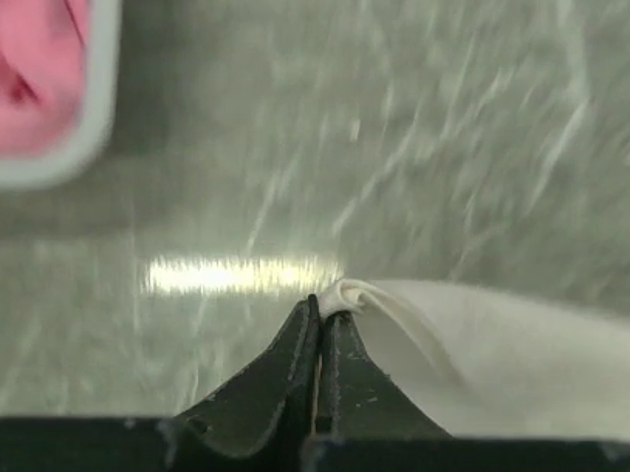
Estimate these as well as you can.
viewer distance to point (217, 90) (cm): 38.9
point (164, 85) range from camera (cm): 39.0
sensor-to-point (424, 163) distance (cm): 37.5
point (11, 390) distance from lens (cm): 36.8
range to point (234, 189) (cm): 37.9
range point (234, 189) to point (424, 163) (cm): 11.9
